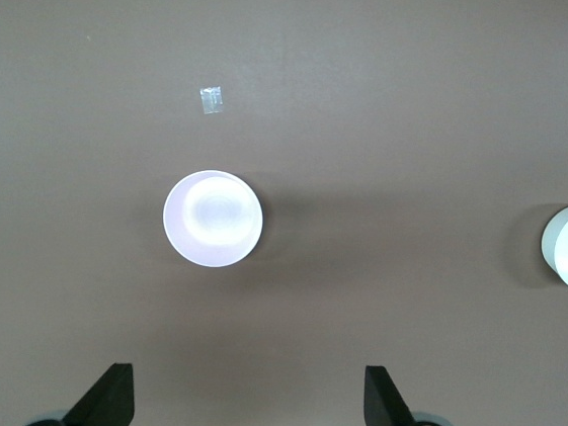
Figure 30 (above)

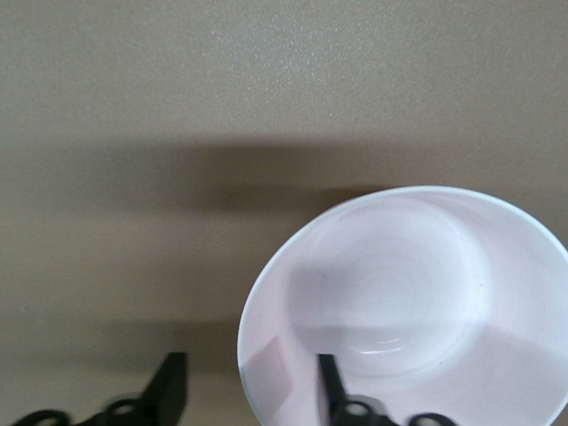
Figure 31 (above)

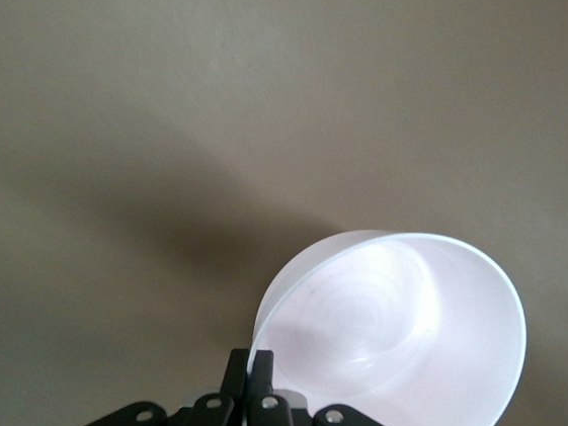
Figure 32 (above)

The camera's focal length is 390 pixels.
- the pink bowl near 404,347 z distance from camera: 20 centimeters.
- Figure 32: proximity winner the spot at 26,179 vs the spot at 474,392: The spot at 474,392.
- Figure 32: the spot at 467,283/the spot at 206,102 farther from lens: The spot at 206,102.
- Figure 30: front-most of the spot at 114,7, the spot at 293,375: The spot at 114,7.
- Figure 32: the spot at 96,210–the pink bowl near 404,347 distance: 20 centimeters.
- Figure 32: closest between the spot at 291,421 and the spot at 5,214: The spot at 291,421.
